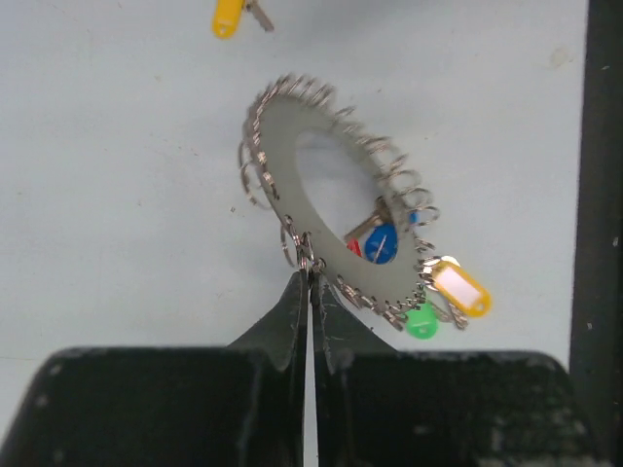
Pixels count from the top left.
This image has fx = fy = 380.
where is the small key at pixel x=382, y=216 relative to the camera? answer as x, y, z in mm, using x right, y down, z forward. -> [49, -15, 277]
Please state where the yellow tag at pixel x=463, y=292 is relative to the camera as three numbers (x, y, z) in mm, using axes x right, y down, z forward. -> [105, 39, 267]
